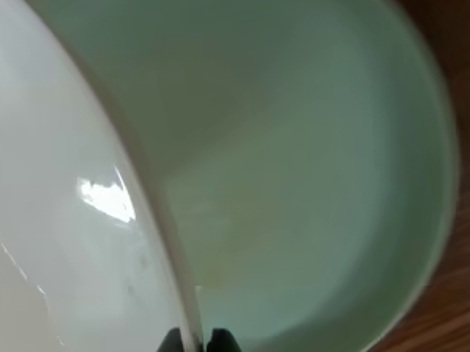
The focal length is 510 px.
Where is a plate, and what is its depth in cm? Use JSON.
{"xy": [254, 54], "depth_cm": 20.3}
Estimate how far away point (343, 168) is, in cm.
20.5
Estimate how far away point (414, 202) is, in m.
0.201
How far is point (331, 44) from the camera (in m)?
0.198
